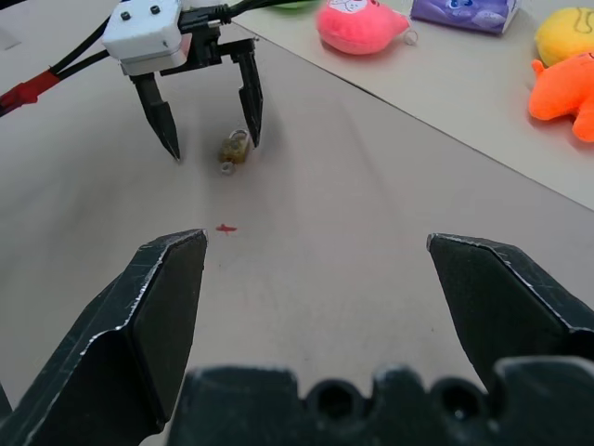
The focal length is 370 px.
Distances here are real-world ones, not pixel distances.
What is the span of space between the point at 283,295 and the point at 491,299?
18.8 cm

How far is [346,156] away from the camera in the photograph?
0.335 meters

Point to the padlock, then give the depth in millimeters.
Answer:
(233, 150), 331 millimeters

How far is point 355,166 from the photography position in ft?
1.073

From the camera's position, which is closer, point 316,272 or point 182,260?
point 182,260

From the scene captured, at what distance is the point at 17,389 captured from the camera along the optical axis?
0.218 meters

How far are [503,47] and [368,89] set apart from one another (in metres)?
0.190

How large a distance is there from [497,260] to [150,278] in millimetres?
66

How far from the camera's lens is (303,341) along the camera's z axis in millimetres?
233

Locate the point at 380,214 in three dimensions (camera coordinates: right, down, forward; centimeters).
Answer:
(7.0, -0.4, 29.3)

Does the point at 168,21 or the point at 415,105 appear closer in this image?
the point at 168,21

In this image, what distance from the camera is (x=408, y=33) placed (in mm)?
464

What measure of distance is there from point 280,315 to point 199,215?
10.9cm

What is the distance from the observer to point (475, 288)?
80mm

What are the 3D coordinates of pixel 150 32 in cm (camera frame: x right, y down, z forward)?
(-8.2, -10.8, 21.1)

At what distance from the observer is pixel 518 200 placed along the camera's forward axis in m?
0.297

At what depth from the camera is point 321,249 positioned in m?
0.274

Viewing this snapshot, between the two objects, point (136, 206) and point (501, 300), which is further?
point (136, 206)
